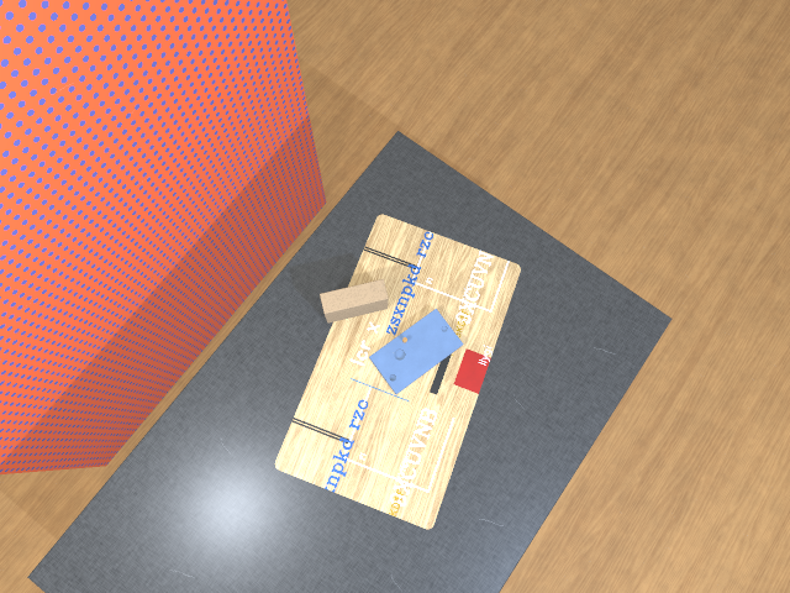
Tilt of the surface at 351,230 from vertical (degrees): 90
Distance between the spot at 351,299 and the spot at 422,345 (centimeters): 14
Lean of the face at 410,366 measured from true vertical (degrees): 89
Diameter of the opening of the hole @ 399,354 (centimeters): 2
